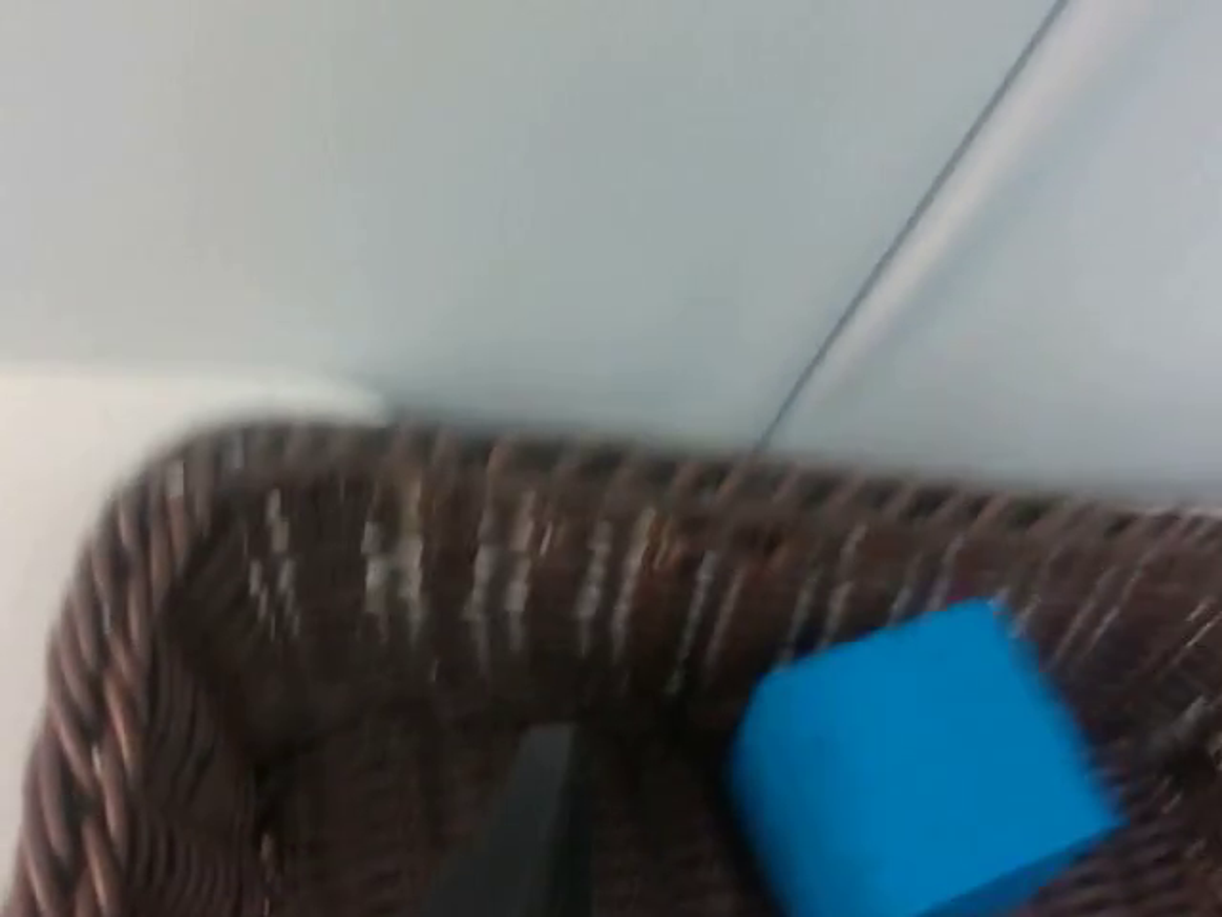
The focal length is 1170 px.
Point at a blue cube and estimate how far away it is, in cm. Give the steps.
Position in the image: (909, 768)
Opposite edges: (754, 851), (1067, 712)
Size in pixels = sqrt((1067 - 754)^2 + (851 - 712)^2) = 342 px
Real size: about 6.8 cm
Distance = focal length * real size / size in pixels = 1170 * 6.8 / 342 = 23.3 cm
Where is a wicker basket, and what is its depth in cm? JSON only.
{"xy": [319, 621], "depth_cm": 22.9}
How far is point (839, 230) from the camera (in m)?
0.279
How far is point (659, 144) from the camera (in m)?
0.247
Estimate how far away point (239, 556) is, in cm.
20.6
